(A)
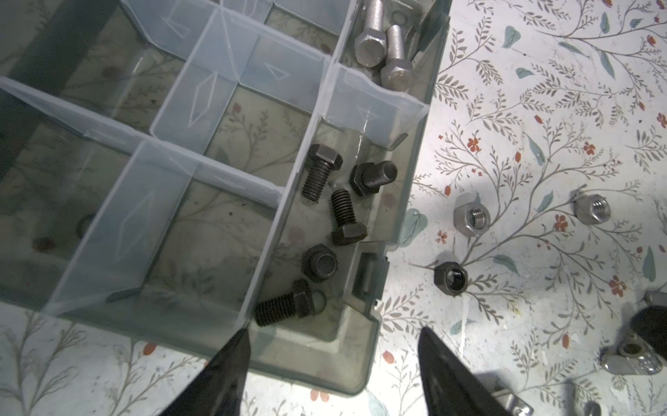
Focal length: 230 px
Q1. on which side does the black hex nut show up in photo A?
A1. Right

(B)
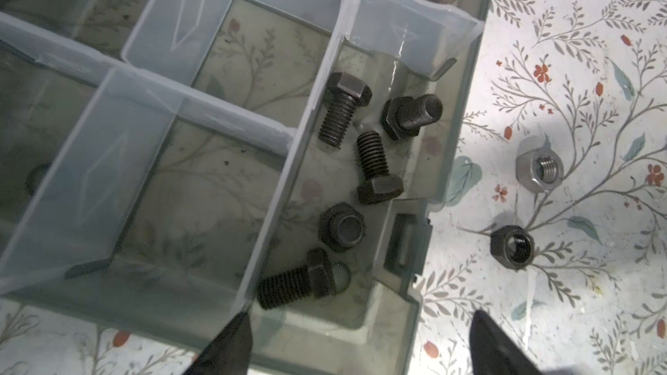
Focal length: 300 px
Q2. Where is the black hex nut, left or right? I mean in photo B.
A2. Right

